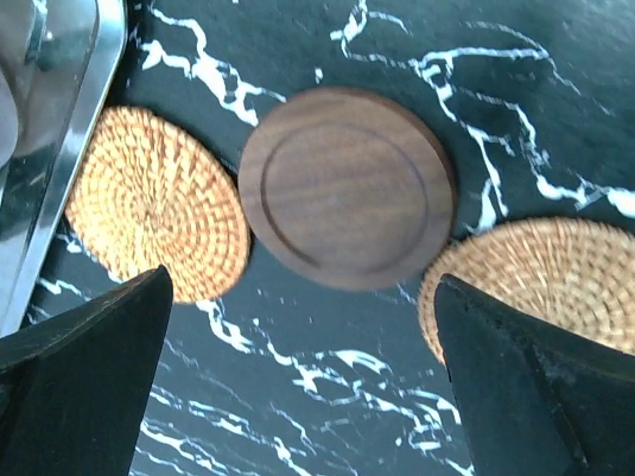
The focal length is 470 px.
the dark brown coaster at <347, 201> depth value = 7 inches
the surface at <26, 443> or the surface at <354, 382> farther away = The surface at <354, 382>
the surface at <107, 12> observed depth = 7 inches
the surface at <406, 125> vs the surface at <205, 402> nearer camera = The surface at <406, 125>
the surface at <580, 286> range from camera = 7 inches
